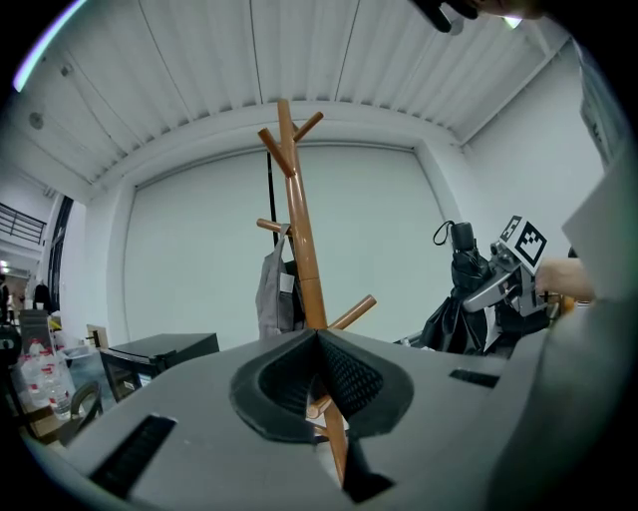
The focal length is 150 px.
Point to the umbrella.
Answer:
(461, 290)

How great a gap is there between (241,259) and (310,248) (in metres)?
0.98

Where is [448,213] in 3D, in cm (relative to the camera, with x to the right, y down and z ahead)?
(131.7, -43.0, 122.9)

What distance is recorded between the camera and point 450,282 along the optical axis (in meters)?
1.16

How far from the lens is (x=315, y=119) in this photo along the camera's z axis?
25.9 cm

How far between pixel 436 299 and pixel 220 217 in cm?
198.2

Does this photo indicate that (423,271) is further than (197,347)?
Yes

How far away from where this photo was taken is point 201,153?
1.09 meters

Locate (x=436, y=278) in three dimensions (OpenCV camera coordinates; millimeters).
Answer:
(1059, 215, 1152)

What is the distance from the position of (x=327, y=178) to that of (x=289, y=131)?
1022 mm

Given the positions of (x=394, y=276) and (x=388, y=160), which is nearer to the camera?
(x=394, y=276)

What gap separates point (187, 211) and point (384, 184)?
1810mm

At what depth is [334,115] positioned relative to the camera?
1114 millimetres

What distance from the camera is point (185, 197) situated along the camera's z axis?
3.552ft

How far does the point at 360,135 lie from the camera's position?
1253 mm

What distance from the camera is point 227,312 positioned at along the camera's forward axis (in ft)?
3.15

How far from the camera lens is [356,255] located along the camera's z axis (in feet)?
3.68

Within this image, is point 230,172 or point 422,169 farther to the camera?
point 422,169
